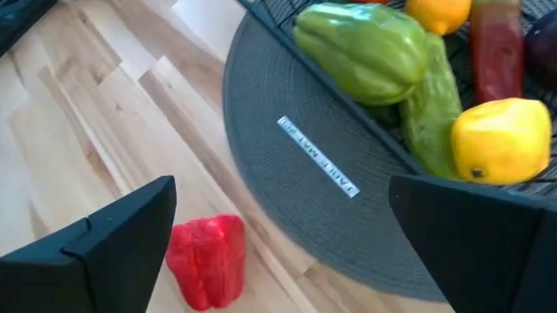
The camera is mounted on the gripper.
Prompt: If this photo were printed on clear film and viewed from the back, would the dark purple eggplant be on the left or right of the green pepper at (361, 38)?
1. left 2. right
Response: 1.

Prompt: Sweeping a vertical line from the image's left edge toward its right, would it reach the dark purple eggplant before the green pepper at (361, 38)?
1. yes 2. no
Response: 2.

